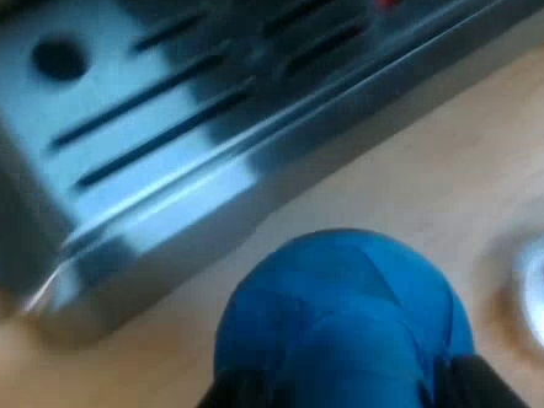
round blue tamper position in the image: column 340, row 306
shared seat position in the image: not visible
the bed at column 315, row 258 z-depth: bed not found
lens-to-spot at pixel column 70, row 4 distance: 27.3 cm
